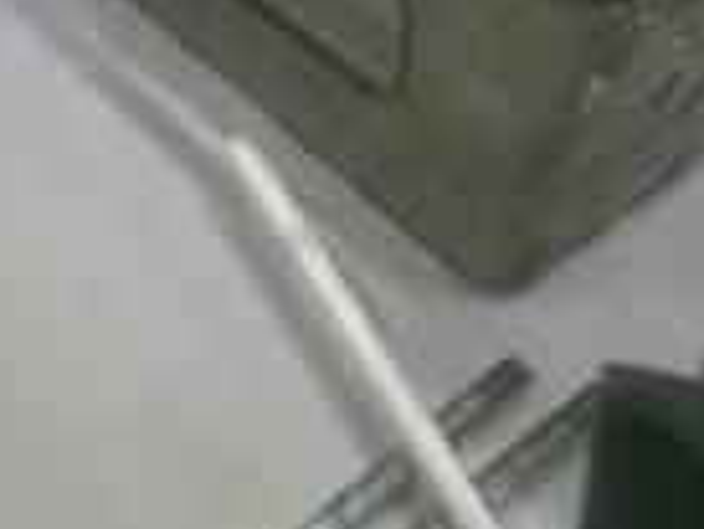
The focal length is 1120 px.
depth to pixel (670, 505) (centimetres): 9.1
depth to pixel (526, 326) (centimetres): 23.7
depth to pixel (33, 48) (centimetres): 27.9
